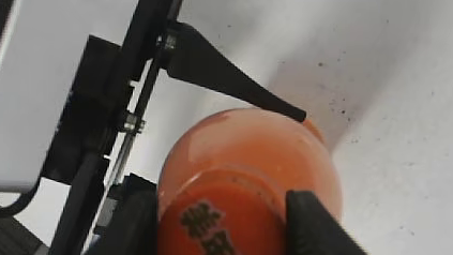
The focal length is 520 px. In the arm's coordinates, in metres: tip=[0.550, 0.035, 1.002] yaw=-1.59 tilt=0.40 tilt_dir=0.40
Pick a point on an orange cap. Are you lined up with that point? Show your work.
Orange cap: at (224, 250)
Going straight down, the gripper lands at: (223, 234)
Error right in the picture ≈ 0.001 m
Error up in the picture ≈ -0.001 m
Picture right, in the arm's axes = (cos(yaw), sin(yaw)) = (cos(-1.59), sin(-1.59)) = (-0.019, -1.000)
Picture up, in the arm's axes = (-sin(yaw), cos(yaw)) = (1.000, -0.019)
Move = error right · picture right + error up · picture up = 0.001 · (-0.019, -1.000) + (-0.001) · (1.000, -0.019) = (-0.001, -0.001) m
New position = tip + move = (0.550, 0.035) + (-0.001, -0.001) = (0.549, 0.034) m
Length of the move = √((-0.001)² + (-0.001)²) = 0.001 m
Lined up (within 0.02 m)? 0.001 < 0.02, so yes
